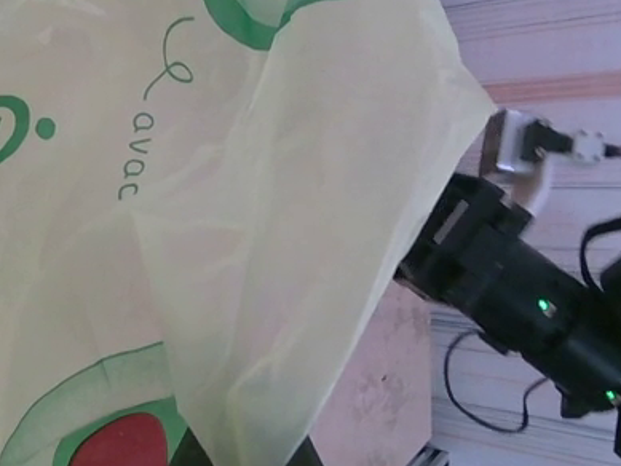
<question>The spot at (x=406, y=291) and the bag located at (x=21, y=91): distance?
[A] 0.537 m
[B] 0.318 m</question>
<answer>[A] 0.537 m</answer>
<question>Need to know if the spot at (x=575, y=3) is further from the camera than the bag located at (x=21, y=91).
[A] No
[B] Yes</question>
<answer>[B] Yes</answer>
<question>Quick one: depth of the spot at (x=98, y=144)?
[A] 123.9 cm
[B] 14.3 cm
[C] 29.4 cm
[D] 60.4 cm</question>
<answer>[C] 29.4 cm</answer>
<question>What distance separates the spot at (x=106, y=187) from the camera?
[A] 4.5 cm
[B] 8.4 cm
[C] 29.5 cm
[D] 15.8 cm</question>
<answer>[C] 29.5 cm</answer>
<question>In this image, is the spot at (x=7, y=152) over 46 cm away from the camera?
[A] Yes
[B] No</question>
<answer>[B] No</answer>
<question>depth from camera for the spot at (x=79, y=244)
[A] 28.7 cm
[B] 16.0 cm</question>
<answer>[A] 28.7 cm</answer>
